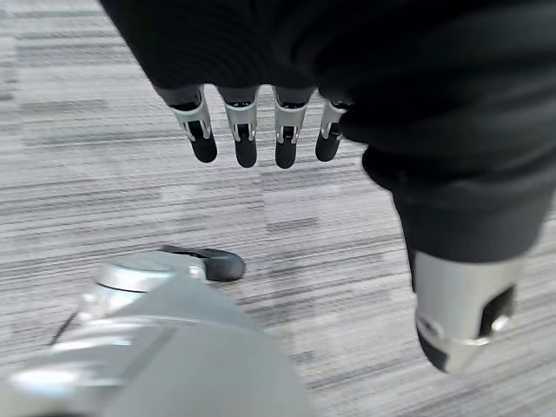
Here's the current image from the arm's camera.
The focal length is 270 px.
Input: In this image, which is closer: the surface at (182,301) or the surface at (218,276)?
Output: the surface at (182,301)
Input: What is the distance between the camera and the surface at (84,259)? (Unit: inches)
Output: roughly 21.0 inches
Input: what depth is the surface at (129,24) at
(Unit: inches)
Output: roughly 2.6 inches
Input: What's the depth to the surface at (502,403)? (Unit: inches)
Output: roughly 28.3 inches
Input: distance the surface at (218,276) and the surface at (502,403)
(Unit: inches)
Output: roughly 32.4 inches
